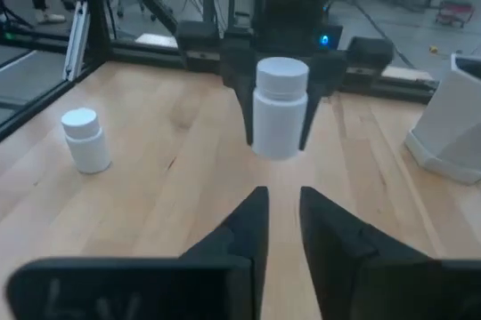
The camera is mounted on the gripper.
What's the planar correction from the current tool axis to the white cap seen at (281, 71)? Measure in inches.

0.2 inches to the right and 1.7 inches up.

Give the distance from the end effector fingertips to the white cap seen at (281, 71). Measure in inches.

4.5 inches.

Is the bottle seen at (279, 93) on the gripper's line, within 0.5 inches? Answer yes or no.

No.

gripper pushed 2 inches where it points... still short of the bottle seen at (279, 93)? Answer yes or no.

Yes.

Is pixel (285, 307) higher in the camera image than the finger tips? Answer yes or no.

No.

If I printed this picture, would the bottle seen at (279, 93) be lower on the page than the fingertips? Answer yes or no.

No.

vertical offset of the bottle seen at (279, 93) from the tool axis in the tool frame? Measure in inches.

1.1 inches up.

